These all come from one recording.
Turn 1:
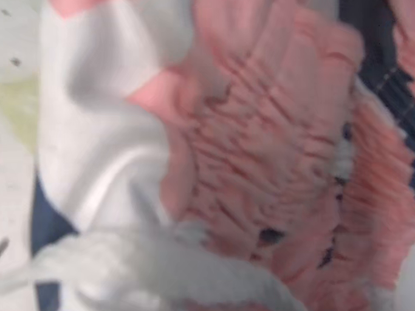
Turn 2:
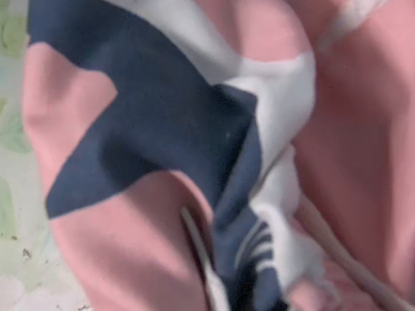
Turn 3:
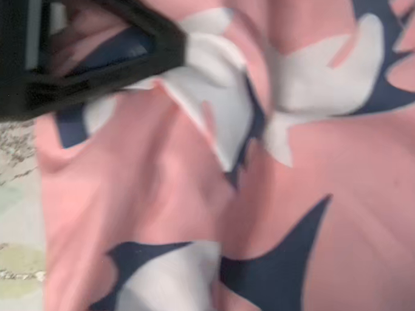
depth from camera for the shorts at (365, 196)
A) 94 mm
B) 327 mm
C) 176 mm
C

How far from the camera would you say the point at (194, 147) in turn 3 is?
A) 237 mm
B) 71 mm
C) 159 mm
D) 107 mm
C

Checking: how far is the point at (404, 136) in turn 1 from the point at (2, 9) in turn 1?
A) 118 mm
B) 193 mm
A

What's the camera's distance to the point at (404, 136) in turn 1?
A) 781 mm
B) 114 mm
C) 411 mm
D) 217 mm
B

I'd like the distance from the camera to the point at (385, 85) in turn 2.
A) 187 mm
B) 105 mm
B

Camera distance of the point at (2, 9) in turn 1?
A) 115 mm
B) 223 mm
A

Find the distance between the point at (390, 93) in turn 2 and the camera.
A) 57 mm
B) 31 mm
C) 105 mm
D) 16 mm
C

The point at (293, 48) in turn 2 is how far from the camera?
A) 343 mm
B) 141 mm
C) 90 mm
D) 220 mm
C

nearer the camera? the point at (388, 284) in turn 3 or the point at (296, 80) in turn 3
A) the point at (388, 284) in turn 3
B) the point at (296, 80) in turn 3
A

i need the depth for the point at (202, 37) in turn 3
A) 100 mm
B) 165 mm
B

